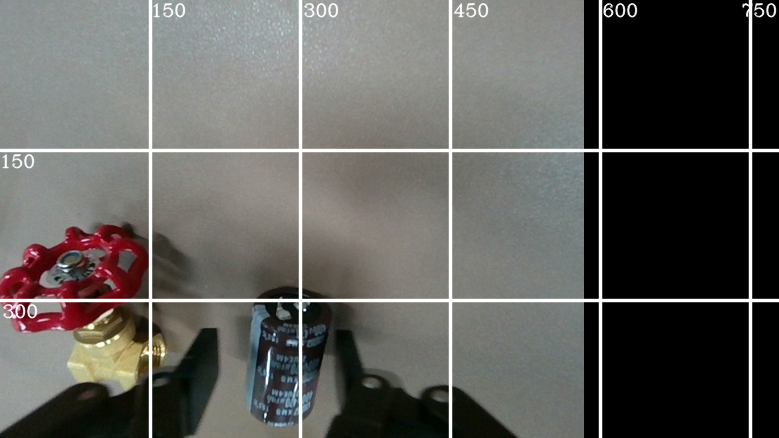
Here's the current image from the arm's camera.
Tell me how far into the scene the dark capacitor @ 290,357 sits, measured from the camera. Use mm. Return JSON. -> {"estimate_mm": 137}
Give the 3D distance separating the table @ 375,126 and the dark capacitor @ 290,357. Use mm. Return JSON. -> {"estimate_mm": 87}
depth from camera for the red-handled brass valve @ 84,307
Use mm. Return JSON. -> {"estimate_mm": 131}
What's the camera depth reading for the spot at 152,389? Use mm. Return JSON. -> {"estimate_mm": 114}
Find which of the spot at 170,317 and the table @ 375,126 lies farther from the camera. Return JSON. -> {"estimate": "spot at 170,317"}
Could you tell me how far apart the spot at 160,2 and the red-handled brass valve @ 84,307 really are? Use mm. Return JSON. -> {"estimate_mm": 109}
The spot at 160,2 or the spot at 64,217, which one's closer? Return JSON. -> {"estimate": "spot at 160,2"}
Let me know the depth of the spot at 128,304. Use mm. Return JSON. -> {"estimate_mm": 174}
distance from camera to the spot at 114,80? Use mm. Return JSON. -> {"estimate_mm": 146}
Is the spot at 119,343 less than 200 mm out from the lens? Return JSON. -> {"estimate": true}
